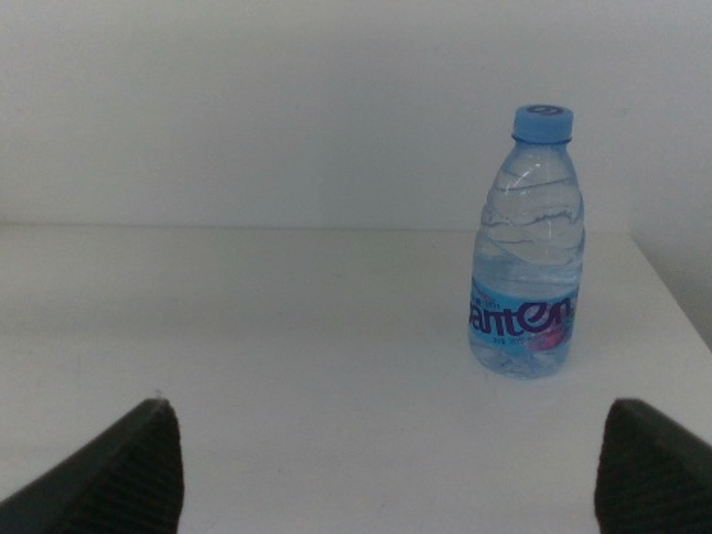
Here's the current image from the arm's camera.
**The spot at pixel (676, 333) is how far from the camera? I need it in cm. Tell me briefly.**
About 49.6 cm from the camera.

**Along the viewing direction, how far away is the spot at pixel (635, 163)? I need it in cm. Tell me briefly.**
Looks like 60.8 cm.

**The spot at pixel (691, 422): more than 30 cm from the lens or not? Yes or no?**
yes

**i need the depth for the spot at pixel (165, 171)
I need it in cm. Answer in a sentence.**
It's about 63.8 cm away.

